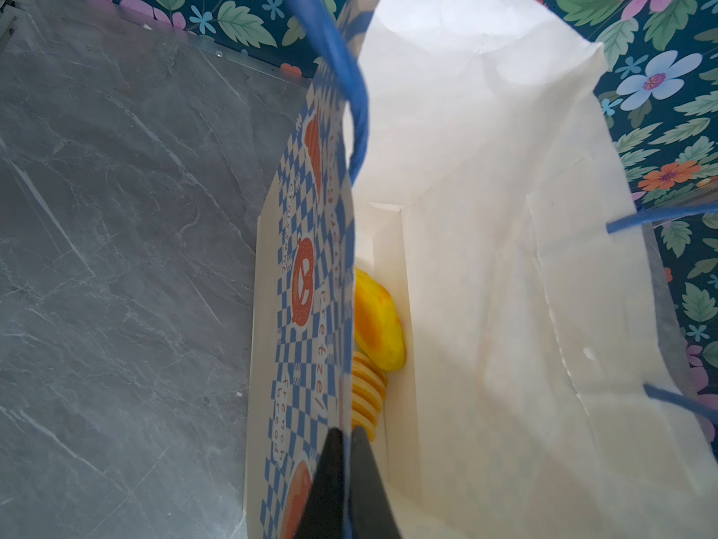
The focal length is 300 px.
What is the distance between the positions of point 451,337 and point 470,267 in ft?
0.199

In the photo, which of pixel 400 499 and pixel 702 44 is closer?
pixel 400 499

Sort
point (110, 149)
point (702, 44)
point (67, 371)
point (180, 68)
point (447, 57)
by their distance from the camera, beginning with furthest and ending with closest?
point (702, 44)
point (180, 68)
point (110, 149)
point (67, 371)
point (447, 57)

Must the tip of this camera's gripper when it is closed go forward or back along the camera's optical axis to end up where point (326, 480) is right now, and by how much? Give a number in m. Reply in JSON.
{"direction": "back", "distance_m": 0.024}

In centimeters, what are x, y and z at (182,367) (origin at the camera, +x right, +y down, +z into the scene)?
(-17.4, 9.0, 29.0)

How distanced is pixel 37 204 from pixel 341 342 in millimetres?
375

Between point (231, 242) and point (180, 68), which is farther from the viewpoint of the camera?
point (180, 68)

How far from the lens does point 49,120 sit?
31.0 centimetres

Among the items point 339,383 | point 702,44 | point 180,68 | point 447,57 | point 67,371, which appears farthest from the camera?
point 702,44

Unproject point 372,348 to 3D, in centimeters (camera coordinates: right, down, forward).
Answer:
(1.2, 7.2, 29.1)

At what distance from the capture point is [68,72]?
1.089 ft

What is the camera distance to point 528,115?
0.582ft

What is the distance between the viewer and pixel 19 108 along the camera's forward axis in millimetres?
303

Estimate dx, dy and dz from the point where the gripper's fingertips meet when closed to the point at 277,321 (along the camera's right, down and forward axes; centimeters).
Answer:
(-4.6, -2.2, 8.6)

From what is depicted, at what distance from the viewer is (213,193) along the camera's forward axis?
35.1 centimetres

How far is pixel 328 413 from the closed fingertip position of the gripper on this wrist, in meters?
0.011

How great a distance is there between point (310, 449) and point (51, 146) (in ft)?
1.326

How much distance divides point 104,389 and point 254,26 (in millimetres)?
448

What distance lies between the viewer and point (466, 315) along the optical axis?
10.00 inches

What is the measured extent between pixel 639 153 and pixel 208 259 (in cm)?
76.2

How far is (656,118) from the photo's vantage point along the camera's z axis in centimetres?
51.5

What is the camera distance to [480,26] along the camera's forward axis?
0.134m

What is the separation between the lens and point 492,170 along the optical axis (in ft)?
0.702

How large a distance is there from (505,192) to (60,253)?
15.55 inches

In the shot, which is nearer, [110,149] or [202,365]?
[202,365]

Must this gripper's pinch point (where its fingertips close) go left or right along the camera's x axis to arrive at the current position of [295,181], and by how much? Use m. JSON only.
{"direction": "left", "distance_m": 0.030}

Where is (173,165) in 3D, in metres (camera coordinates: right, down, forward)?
(-0.215, -0.113, 0.344)
